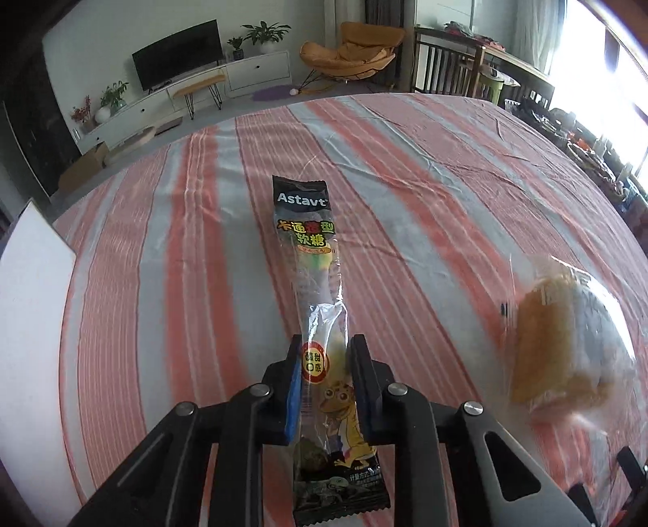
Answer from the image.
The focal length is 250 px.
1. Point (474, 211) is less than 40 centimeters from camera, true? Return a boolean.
true
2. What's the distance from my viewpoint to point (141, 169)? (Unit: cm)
25.2 centimeters
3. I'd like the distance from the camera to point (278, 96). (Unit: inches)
67.1 inches
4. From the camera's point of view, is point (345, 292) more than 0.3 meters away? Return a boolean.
false
